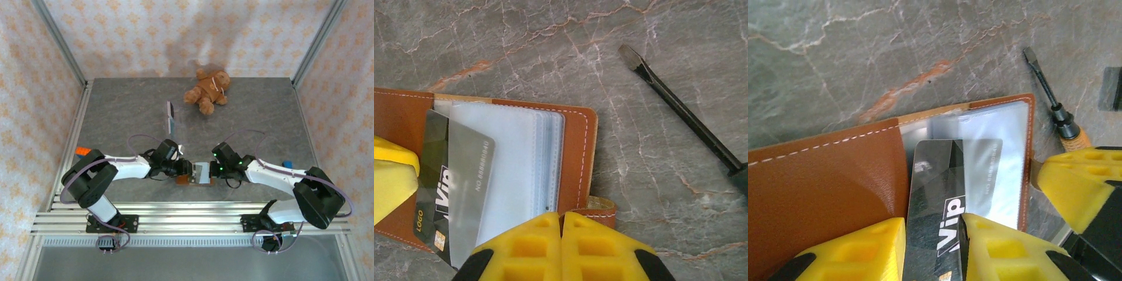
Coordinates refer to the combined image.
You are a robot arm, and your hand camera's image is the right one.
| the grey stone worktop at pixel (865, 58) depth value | 8 cm |
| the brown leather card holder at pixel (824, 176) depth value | 7 cm |
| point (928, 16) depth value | 9 cm |
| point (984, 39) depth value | 12 cm |
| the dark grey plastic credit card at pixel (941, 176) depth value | 10 cm |
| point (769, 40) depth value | 6 cm |
